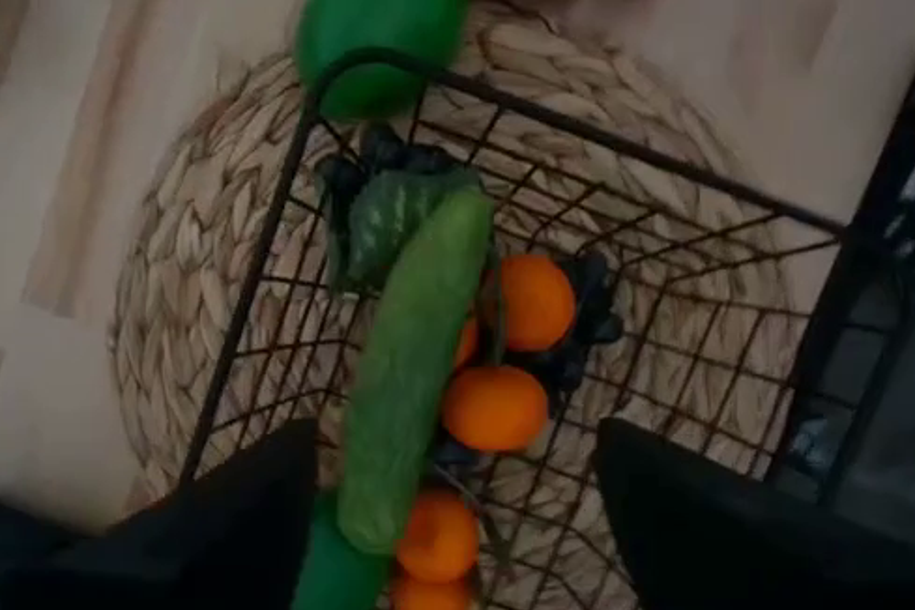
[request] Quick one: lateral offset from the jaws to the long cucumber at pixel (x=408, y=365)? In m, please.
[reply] Left by 0.010 m.
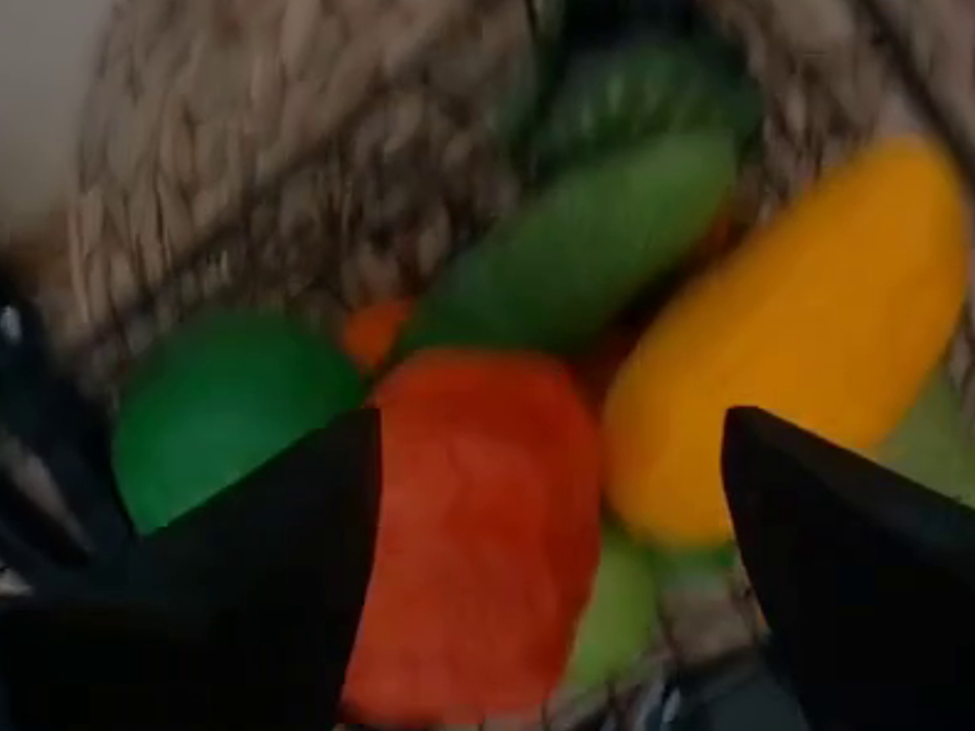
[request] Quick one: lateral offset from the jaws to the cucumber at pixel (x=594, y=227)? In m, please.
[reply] Right by 0.015 m.
